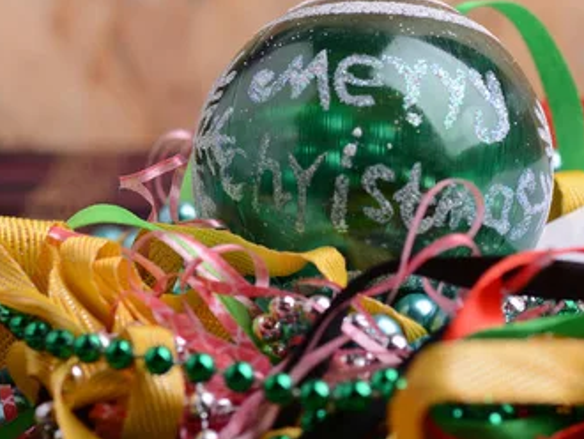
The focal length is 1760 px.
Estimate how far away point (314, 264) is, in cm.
32.7
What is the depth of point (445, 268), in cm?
29.5
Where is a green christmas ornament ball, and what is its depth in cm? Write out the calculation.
Location: (374, 131)
Opposite edges: (197, 131), (547, 131)
Apparent span = 547 - 197 = 350 px
True span ≈ 6.5 cm
Depth = focal length * true span / apparent span = 1760 * 6.5 / 350 = 32.7 cm
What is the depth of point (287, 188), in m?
0.325
